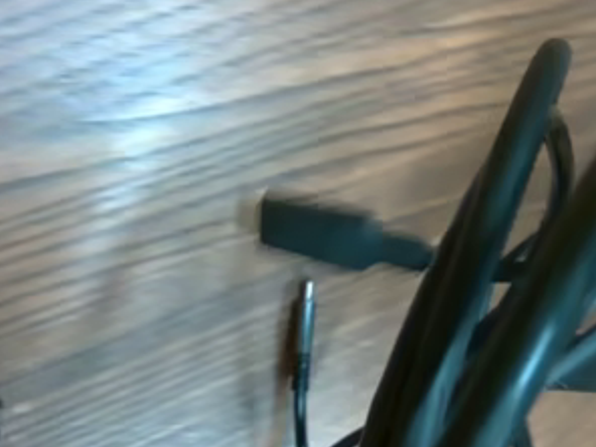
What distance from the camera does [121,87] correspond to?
237mm

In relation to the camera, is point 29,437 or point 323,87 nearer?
point 29,437

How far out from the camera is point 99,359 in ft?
0.781

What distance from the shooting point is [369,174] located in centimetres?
26.9

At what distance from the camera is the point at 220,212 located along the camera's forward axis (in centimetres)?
25.0

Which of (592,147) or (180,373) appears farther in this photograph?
(592,147)

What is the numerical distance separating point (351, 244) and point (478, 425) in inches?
7.81

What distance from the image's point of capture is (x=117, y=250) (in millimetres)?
239

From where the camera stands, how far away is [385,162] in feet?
0.890

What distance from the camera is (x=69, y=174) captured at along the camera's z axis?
23.3 centimetres

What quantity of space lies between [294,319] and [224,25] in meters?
0.113

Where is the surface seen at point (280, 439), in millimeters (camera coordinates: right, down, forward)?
(-7, 87, 262)

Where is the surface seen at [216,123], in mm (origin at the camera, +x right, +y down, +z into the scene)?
(-29, -36, 248)

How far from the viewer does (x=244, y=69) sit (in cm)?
25.0

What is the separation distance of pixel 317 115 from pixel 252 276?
0.221 ft

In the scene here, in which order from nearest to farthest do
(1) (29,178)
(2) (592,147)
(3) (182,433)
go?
(1) (29,178)
(3) (182,433)
(2) (592,147)

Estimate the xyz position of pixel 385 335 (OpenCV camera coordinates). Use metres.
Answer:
(0.038, 0.048, 0.275)

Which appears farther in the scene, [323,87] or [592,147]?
[592,147]

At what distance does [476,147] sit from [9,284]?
0.626ft

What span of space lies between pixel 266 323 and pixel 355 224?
2.10 inches

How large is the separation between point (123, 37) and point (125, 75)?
1.3cm

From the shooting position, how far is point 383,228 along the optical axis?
272mm

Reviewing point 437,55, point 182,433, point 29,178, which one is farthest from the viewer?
point 437,55
